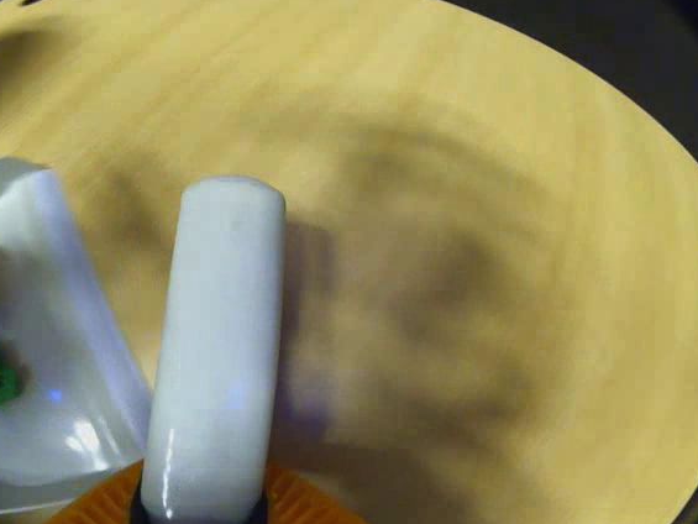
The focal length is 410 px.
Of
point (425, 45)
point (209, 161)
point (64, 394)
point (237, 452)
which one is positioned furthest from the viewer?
point (425, 45)

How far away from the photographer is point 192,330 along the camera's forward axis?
0.103 meters

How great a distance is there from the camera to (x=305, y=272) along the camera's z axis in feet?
0.660

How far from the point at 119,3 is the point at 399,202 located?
38.4cm

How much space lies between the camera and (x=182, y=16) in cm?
28.6

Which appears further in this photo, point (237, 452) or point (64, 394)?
point (64, 394)

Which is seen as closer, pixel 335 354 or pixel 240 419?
pixel 240 419

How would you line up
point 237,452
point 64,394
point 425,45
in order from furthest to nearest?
1. point 425,45
2. point 64,394
3. point 237,452

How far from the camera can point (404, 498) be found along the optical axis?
0.554 feet

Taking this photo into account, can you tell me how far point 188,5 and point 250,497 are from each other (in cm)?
43.6

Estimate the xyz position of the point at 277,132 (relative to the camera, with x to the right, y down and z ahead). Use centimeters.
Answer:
(-3.9, -9.2, 23.5)

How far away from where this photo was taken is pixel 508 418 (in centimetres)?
19.6

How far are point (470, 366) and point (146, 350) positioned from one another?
0.171m

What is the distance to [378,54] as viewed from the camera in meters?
0.292

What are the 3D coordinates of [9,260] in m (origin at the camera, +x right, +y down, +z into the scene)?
(-0.196, -0.005, 0.168)

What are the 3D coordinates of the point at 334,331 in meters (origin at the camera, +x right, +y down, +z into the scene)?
(-0.006, 0.038, 0.193)

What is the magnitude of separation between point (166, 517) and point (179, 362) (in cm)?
5.4

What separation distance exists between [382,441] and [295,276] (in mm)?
104

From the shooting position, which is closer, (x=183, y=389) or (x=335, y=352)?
(x=183, y=389)

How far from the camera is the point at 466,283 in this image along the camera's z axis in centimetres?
22.2

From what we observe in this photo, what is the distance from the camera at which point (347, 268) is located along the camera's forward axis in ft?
0.679

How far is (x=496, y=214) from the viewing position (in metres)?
0.247
